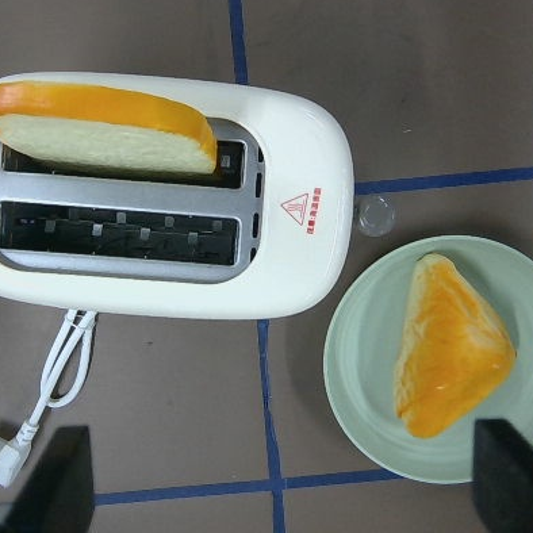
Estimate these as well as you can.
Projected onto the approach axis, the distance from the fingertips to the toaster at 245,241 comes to 18.2 cm.
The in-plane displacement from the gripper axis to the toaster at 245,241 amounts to 0.5 cm left and 2.4 cm up.
